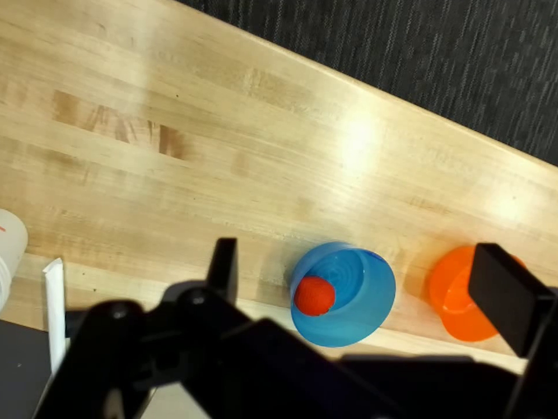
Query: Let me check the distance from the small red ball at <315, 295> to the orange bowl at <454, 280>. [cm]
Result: 18 cm
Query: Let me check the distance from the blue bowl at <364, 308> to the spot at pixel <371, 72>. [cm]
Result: 119 cm
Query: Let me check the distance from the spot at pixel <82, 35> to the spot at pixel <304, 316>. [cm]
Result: 35 cm
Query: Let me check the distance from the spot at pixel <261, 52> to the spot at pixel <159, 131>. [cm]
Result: 12 cm
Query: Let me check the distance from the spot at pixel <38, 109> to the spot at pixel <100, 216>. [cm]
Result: 11 cm
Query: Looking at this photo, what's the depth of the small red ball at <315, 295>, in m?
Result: 0.45 m
